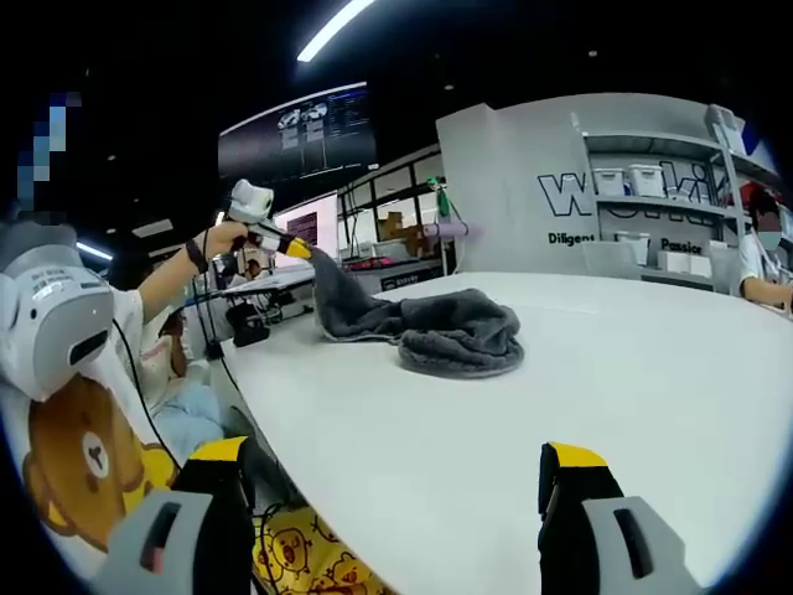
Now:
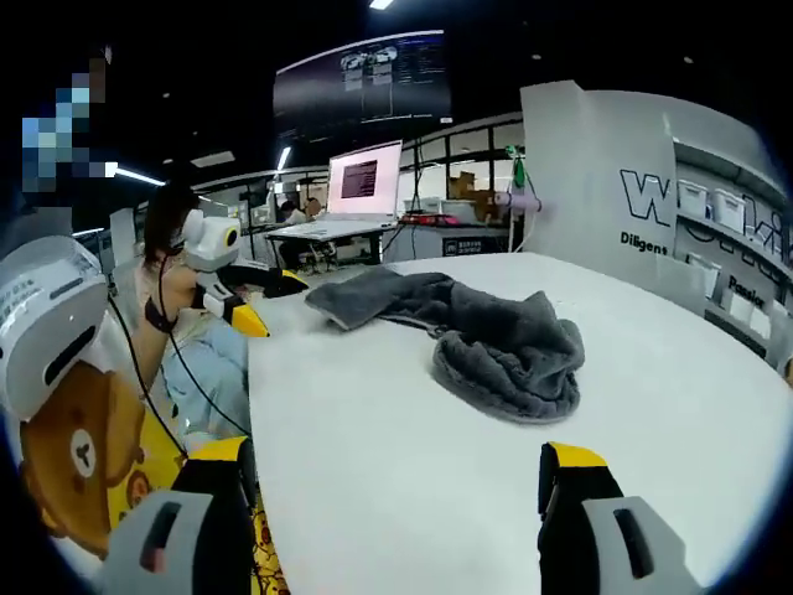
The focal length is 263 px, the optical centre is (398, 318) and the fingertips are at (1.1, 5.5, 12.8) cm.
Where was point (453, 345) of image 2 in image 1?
[412, 338]
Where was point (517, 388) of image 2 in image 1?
[469, 351]
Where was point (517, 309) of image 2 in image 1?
[454, 296]
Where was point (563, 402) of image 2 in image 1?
[510, 355]
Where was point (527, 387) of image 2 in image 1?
[476, 348]
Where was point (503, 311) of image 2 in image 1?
[444, 301]
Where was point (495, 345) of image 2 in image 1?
[444, 328]
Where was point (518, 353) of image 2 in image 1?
[463, 327]
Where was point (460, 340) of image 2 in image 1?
[416, 333]
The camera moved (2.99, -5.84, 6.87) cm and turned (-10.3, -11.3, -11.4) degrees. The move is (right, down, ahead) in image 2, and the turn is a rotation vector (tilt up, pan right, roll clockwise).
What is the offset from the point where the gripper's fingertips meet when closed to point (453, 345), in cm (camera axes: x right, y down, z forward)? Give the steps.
In image 1: (412, 338)
Lens distortion: small
Corrected for the turn = (412, 338) rotated by (10.3, 11.3, 11.4) degrees = (465, 298)
Disparity in y = 298 - 345 = -47 px
Pixels from centre = 298 - 318 = -20 px
Depth = (focal length * move down - pixels from centre * move ahead) / disparity = (263 * (-5.84) - (-20) * 6.87) / (-47) = (-1535.92 - (-137.4)) / (-47) = -1398.52 / (-47) = 29.8 cm
Right of the camera: about 6.4 cm
Down from the camera: about 3.2 cm
Offset = (right, down, depth) - fingertips = (6.4, 3.2, 29.8) - (1.1, 5.5, 12.8) = (5.3, -2.3, 17.0) cm
Is that point where the fingertips would close? no
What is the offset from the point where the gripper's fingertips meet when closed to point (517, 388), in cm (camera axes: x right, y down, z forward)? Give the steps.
In image 1: (469, 351)
Lens distortion: too large to triangulate
Depth: about 23.7 cm
Right of the camera: about 11.9 cm
Down from the camera: about 7.0 cm
Offset = (right, down, depth) - fingertips = (11.9, 7.0, 23.7) - (1.1, 5.5, 12.8) = (10.8, 1.5, 10.9) cm
Is that point where the fingertips would close? no
